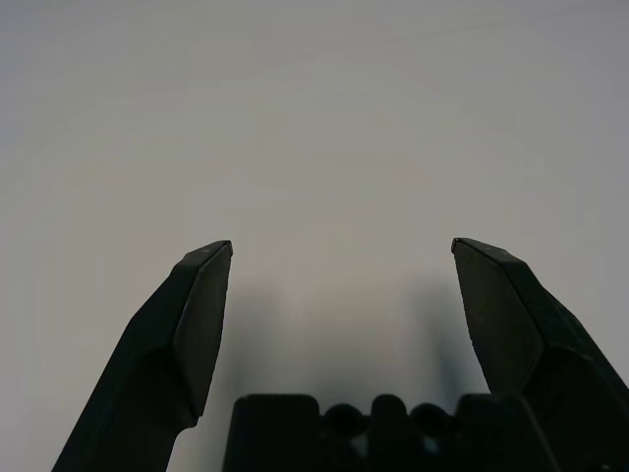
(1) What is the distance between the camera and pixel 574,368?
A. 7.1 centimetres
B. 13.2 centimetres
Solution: A. 7.1 centimetres
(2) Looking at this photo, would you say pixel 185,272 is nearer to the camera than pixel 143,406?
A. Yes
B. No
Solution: B. No
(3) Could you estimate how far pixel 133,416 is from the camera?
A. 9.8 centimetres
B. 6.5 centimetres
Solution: B. 6.5 centimetres
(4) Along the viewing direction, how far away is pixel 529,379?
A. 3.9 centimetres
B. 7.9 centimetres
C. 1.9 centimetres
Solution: B. 7.9 centimetres
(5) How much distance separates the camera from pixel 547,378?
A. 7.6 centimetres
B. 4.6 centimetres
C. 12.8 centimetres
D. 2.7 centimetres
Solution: A. 7.6 centimetres
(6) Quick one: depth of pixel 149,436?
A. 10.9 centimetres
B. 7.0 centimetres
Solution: B. 7.0 centimetres
